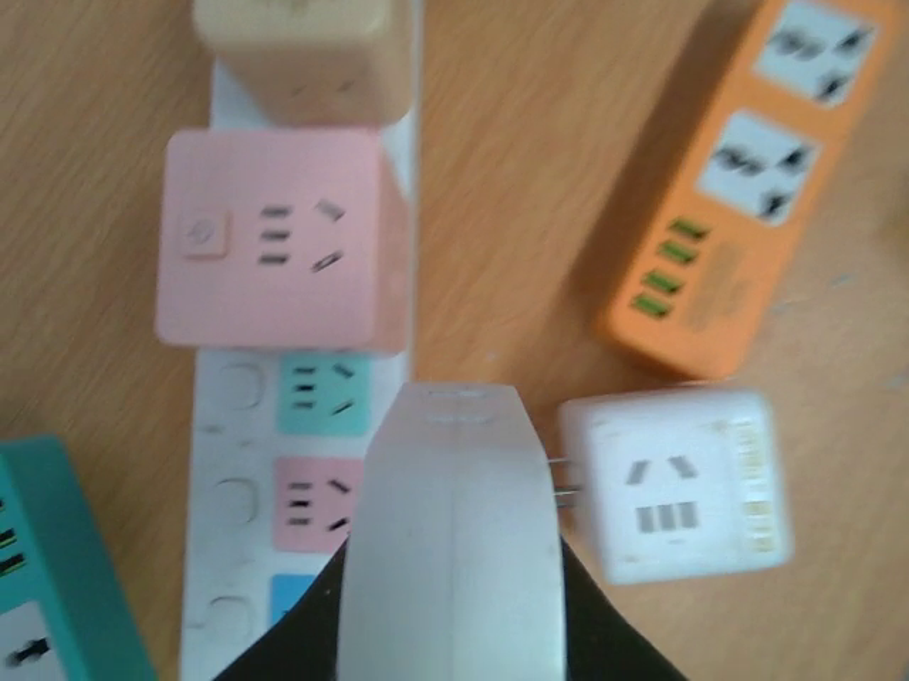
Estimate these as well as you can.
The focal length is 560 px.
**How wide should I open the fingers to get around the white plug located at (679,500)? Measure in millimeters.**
61

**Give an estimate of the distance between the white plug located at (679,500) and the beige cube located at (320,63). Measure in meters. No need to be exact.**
0.17

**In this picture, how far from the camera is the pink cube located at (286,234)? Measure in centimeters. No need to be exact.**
15

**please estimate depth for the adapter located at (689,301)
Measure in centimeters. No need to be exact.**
20

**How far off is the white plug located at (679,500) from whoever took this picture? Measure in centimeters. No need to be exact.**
17

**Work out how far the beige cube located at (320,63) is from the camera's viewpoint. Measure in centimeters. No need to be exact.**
16

